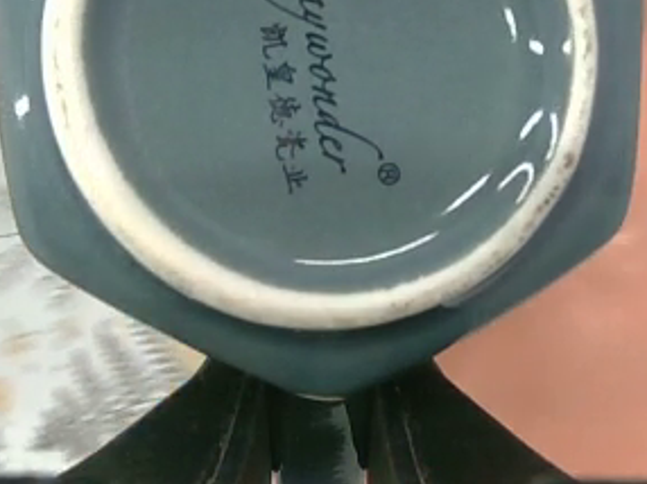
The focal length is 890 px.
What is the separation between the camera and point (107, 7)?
0.074 meters

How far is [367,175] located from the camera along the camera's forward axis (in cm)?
7.9

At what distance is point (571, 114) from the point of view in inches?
3.02

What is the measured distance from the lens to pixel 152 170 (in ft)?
0.254

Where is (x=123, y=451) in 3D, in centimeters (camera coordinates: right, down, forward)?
(-1.9, 2.0, 8.6)

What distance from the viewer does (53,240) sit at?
78mm

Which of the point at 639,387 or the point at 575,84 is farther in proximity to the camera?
the point at 639,387

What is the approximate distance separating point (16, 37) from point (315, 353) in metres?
0.038

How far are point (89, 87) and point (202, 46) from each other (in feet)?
0.035

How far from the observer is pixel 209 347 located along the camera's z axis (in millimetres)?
82

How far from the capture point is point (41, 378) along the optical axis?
44.8cm

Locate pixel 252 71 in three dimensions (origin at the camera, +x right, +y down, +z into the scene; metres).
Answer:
(-0.006, -0.015, 0.079)

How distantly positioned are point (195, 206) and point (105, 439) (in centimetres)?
38.4

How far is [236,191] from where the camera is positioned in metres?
0.079

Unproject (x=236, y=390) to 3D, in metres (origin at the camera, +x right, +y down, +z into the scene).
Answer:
(-0.010, 0.017, 0.103)

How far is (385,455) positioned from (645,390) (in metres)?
0.310

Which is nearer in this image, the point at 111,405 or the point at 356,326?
the point at 356,326

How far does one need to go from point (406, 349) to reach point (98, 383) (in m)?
0.381

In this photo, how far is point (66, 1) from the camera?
72 millimetres

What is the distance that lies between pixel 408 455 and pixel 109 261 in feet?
0.109

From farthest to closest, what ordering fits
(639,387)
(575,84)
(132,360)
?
1. (132,360)
2. (639,387)
3. (575,84)

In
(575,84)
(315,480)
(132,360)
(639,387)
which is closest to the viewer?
(575,84)

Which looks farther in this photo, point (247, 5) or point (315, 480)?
point (315, 480)
